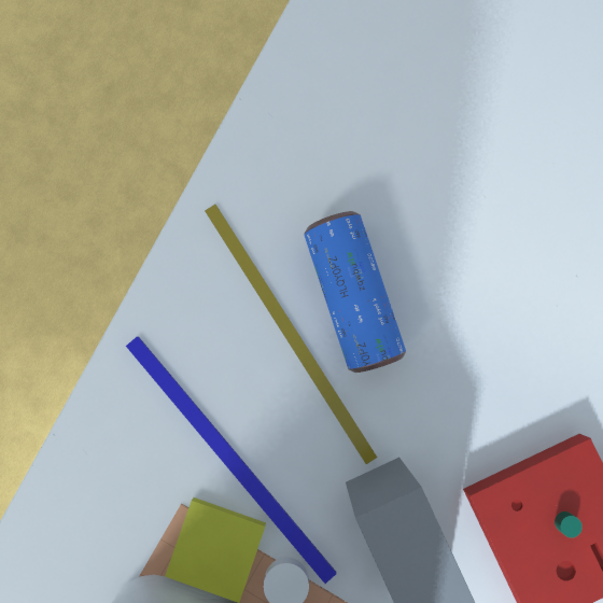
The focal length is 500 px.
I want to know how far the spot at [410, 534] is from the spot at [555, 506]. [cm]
15.8
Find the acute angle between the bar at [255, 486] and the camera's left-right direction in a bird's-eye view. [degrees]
49
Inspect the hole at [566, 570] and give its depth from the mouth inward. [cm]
0.5
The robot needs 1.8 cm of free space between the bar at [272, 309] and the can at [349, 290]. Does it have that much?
Yes
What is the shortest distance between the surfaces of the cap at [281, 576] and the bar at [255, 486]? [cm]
0.5
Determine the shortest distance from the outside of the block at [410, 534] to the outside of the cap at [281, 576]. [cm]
6.5
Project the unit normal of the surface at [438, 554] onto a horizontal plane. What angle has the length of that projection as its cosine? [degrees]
90
